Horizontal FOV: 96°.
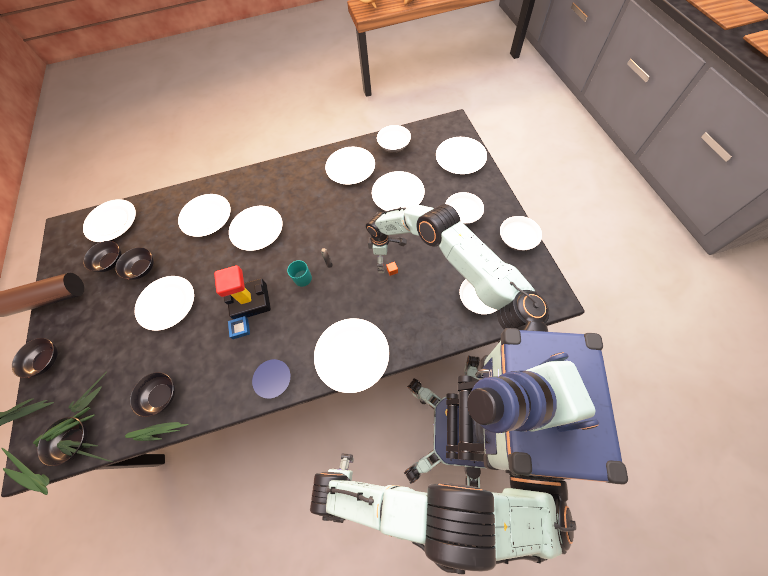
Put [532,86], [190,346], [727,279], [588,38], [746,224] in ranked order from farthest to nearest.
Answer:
[532,86] > [588,38] > [727,279] > [746,224] > [190,346]

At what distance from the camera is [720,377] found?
2.014 m

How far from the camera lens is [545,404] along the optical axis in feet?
1.733

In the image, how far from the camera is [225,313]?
4.942 feet

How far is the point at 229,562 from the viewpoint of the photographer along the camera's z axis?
1.776m

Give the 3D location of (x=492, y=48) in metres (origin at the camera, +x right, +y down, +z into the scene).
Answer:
(1.072, -2.367, 3.446)

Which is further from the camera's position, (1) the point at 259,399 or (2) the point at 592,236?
(2) the point at 592,236

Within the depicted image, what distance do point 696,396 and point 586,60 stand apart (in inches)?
102.67

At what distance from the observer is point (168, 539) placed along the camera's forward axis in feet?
6.020

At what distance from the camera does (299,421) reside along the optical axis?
2.049m

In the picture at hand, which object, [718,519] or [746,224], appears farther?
[746,224]

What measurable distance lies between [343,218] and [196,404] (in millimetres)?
1006

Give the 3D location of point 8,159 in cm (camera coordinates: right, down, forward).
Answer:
(-321.1, -109.9, 298.3)

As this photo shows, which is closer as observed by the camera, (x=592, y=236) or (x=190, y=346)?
(x=190, y=346)

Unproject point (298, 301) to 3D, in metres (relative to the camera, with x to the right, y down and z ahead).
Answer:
(-0.370, 0.058, 1.510)

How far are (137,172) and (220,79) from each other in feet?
4.242

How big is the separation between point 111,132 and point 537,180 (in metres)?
3.820

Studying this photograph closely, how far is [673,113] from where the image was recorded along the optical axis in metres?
2.290

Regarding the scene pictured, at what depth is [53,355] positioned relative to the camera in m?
1.420

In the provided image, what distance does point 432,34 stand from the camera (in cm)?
360.5

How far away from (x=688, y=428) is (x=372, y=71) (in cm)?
370.4

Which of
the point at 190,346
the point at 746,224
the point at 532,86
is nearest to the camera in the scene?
the point at 190,346

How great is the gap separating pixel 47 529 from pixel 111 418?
4.072 feet
